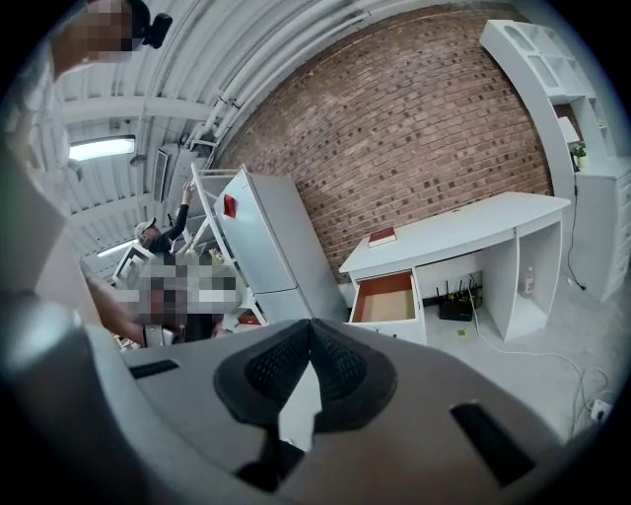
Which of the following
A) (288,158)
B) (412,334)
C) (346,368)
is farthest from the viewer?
(288,158)

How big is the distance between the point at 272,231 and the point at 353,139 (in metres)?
0.959

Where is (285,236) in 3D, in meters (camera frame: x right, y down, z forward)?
(-0.198, -0.085, 1.030)

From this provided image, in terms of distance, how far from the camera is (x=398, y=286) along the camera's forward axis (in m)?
0.719

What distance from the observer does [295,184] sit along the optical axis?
140.3cm

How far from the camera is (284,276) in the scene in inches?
37.96

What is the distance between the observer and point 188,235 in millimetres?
1661

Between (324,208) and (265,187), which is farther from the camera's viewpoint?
(324,208)

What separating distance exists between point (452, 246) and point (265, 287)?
1156 mm

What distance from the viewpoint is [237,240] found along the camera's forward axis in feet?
3.568

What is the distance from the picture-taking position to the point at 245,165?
5.364 ft

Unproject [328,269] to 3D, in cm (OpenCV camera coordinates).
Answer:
(14.4, 20.4, 140.3)

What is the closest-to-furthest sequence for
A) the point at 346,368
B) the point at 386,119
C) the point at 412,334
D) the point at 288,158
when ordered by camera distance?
the point at 346,368, the point at 412,334, the point at 386,119, the point at 288,158

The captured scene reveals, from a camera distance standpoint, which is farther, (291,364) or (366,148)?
(366,148)

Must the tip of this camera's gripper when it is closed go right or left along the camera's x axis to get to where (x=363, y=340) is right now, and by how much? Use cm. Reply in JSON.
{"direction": "right", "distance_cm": 3.3}

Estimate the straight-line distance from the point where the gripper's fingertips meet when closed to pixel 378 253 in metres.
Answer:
0.733

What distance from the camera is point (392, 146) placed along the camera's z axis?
0.902 m

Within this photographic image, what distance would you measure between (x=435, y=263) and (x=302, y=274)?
97.8 centimetres

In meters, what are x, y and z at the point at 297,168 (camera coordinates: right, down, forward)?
(-0.158, -0.772, 1.331)

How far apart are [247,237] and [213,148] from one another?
164.6 centimetres

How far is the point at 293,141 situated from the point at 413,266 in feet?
4.743

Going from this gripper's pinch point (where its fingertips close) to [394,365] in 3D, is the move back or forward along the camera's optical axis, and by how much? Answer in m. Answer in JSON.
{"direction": "back", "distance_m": 0.061}

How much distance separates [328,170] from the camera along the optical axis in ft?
3.937

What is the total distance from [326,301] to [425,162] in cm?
132.9

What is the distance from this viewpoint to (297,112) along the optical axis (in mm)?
1130

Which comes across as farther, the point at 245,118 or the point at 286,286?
the point at 245,118

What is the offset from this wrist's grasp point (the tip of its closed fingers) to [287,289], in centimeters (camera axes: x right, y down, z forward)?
(-17.3, 22.9, 88.5)
